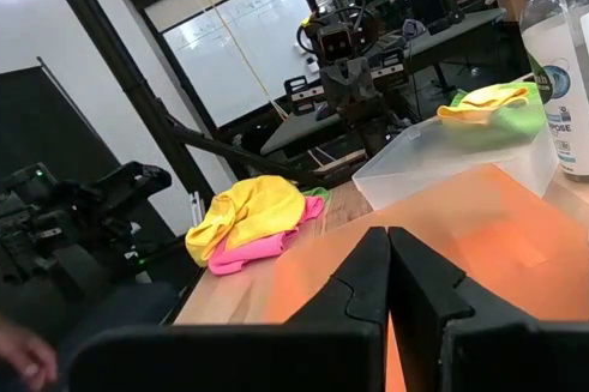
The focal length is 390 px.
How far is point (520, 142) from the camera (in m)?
0.584
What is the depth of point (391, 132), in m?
0.815
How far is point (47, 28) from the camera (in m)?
2.506
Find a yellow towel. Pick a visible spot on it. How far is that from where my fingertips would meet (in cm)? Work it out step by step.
Where the fingertips would meet: pixel (390, 244), depth ≈ 10.9 cm
Yellow towel: pixel (257, 210), depth ≈ 67.1 cm
Forward = object depth - fingertip depth = 67.1 - 10.9 = 56.2 cm
Right of the fingertips ≈ -17.5 cm
Down from the fingertips ≈ 3.8 cm
Distance = √(forward² + right² + down²) = √(56.2² + (-17.5)² + 3.8²) = 59.0 cm
